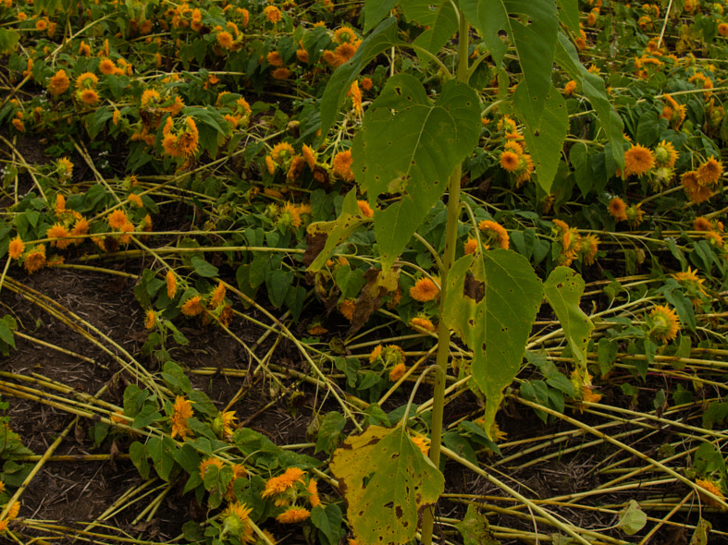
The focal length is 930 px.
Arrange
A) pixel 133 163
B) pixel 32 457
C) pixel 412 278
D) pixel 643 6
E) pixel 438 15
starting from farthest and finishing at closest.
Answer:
pixel 643 6
pixel 133 163
pixel 412 278
pixel 32 457
pixel 438 15

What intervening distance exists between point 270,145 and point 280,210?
44 centimetres

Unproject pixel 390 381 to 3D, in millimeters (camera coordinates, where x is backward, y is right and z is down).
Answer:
(-2488, 66, 291)

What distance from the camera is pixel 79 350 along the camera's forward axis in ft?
8.53

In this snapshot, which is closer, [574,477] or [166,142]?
[574,477]

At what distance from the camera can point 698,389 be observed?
262 centimetres

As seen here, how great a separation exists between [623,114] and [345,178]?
1019 millimetres

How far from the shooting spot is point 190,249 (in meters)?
2.81

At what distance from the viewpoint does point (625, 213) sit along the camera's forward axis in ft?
10.1

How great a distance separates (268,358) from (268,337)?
0.11 m

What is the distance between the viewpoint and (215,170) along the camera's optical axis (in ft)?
10.5

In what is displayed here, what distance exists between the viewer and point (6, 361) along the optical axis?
8.30 feet

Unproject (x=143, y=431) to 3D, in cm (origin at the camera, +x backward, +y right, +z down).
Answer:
(-221, -54, 39)

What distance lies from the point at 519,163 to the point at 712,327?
76 centimetres

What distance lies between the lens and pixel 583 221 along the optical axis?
3.12 m

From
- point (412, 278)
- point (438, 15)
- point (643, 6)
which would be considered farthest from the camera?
point (643, 6)

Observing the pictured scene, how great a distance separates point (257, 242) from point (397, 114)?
5.31 feet

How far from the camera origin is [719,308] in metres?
2.97

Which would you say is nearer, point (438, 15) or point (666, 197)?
point (438, 15)

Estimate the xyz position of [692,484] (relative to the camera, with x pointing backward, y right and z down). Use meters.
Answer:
(-2.19, 0.75, 0.49)

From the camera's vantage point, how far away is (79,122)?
11.2 feet

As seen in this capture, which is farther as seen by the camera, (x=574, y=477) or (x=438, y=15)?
(x=574, y=477)

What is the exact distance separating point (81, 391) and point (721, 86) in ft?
8.64
